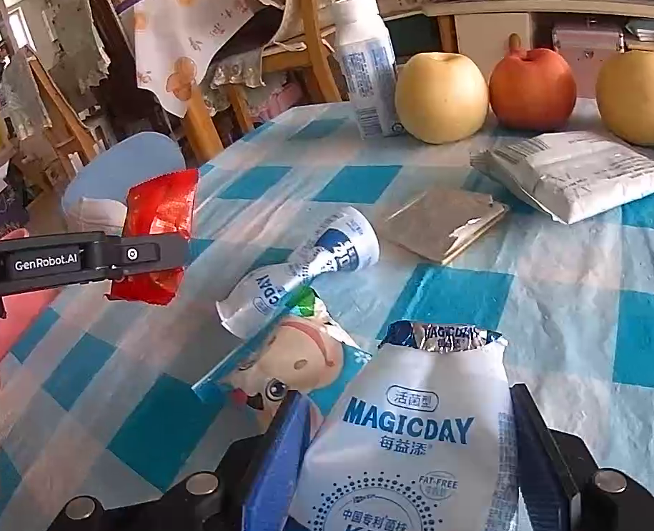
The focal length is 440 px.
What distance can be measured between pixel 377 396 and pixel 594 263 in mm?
159

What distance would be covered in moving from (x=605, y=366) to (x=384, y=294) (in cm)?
11.9

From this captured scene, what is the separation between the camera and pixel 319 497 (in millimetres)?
90

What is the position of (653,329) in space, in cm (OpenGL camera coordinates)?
(14.5, -2.8, -15.5)

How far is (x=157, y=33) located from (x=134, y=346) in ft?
4.285

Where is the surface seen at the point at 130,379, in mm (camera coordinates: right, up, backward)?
(-122, -66, -242)

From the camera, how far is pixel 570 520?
5.9 cm

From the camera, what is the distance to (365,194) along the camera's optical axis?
321mm

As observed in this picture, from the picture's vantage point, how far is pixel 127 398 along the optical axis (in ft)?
0.751

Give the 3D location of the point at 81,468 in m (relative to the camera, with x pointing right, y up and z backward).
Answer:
(-0.142, -0.107, -0.197)

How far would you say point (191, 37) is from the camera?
4.099 feet

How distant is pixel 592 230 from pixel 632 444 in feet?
0.445

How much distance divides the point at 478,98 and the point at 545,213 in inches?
5.58

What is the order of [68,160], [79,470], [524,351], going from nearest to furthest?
[524,351] < [79,470] < [68,160]

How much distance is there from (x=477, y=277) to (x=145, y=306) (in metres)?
0.225

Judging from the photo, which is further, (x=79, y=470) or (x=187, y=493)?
(x=79, y=470)

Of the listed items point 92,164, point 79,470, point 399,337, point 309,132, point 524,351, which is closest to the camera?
point 399,337

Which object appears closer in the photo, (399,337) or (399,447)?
(399,447)

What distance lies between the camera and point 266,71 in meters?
1.418

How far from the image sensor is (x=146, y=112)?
1464 millimetres

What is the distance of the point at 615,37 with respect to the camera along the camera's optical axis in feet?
3.031

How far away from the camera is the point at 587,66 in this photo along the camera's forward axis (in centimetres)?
101.2

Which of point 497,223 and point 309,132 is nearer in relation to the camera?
point 497,223
